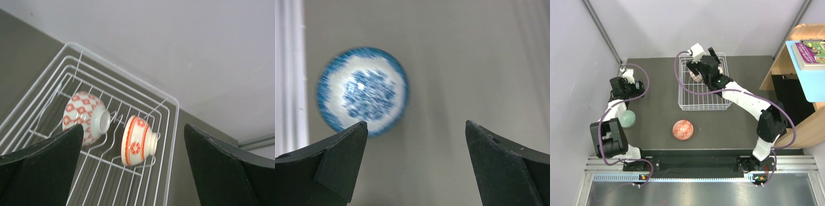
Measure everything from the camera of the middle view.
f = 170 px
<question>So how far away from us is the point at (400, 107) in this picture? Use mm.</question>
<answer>about 239 mm</answer>
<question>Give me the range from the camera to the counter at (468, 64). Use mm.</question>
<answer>about 273 mm</answer>
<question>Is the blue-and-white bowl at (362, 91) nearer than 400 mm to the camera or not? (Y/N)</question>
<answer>Y</answer>
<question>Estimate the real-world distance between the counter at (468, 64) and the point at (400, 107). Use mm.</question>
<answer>about 134 mm</answer>
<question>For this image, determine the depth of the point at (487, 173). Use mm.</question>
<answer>about 101 mm</answer>
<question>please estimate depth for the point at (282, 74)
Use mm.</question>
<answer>about 287 mm</answer>
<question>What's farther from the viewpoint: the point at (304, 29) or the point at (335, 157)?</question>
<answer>the point at (304, 29)</answer>
